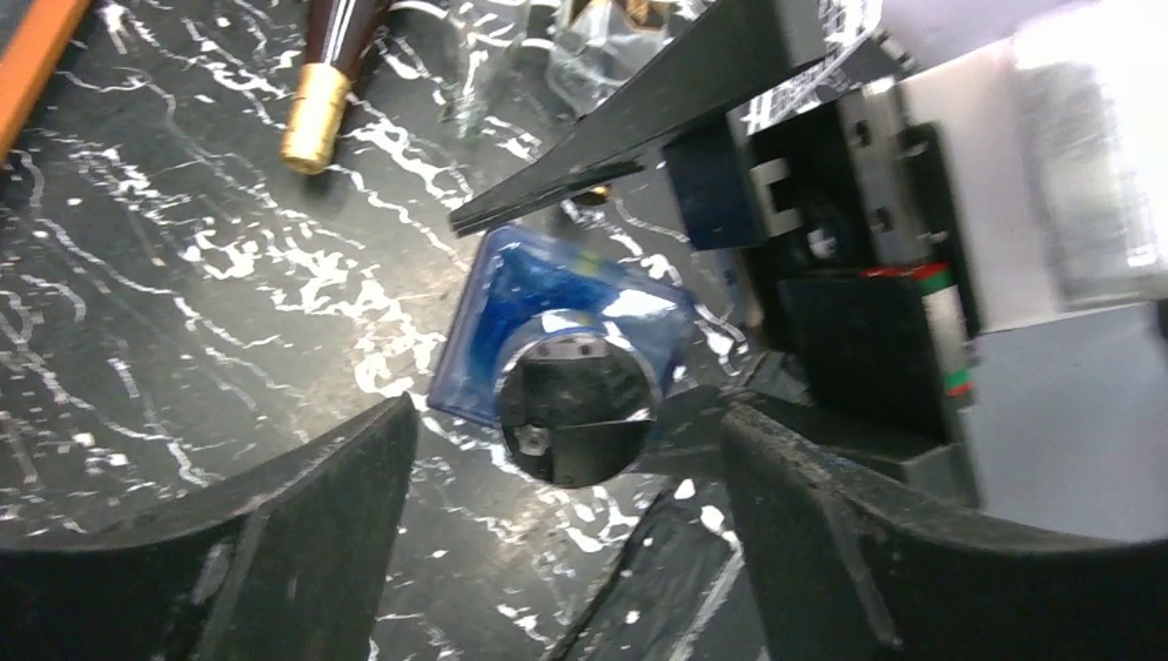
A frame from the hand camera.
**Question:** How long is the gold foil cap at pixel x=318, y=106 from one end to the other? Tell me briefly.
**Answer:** Physically, the gold foil cap at pixel x=318, y=106 is about 68 mm in length.

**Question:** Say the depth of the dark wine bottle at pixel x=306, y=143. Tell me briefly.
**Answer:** Looking through the camera, the dark wine bottle at pixel x=306, y=143 is about 362 mm away.

